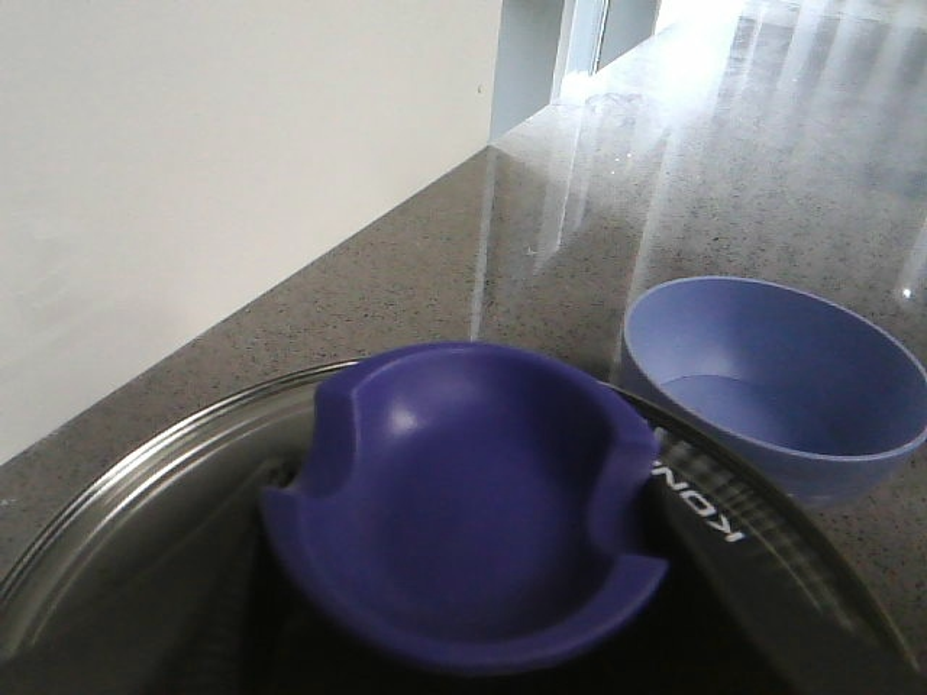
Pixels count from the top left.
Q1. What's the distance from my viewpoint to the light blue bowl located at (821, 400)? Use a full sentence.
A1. The distance from the camera to the light blue bowl located at (821, 400) is 41.1 cm.

